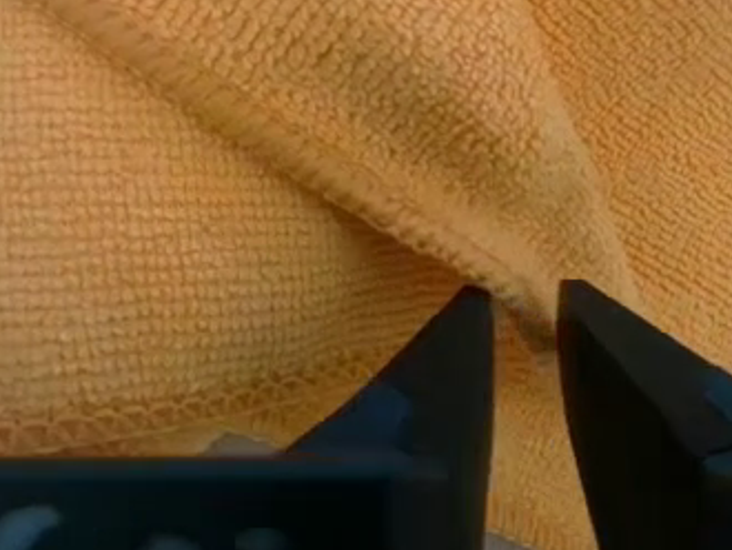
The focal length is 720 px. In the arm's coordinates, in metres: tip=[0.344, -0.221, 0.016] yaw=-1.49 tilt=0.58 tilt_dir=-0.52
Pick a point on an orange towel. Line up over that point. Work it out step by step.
Orange towel: pixel (520, 276)
Where the gripper would land: (521, 314)
Error right in the picture: about -0.002 m
Error up in the picture: about 0.005 m
Picture right, in the arm's axes = (cos(yaw), sin(yaw)) = (cos(-1.49), sin(-1.49)) = (0.081, -0.997)
Picture up, in the arm's axes = (-sin(yaw), cos(yaw)) = (0.997, 0.081)
Move = error right * picture right + error up * picture up = -0.002 * (0.081, -0.997) + 0.005 * (0.997, 0.081) = (0.005, 0.002) m
New position = tip + move = (0.344, -0.221) + (0.005, 0.002) = (0.349, -0.219) m
Length of the move = sqrt(0.005^2 + 0.002^2) = 0.005 m
Lined up before moving (within 0.02 m)? 0.005 < 0.02, so yes
